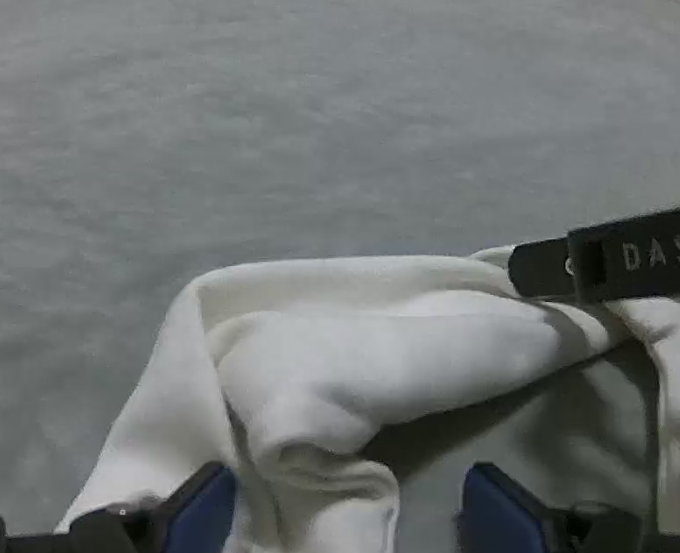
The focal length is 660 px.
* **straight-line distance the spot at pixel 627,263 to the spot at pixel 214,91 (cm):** 28.5
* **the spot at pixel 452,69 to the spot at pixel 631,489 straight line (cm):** 35.4
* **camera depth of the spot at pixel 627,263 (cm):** 14.3
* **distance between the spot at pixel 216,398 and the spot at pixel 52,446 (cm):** 5.2
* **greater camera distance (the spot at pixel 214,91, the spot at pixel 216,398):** spot at pixel 214,91
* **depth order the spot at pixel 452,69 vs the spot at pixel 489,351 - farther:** spot at pixel 452,69
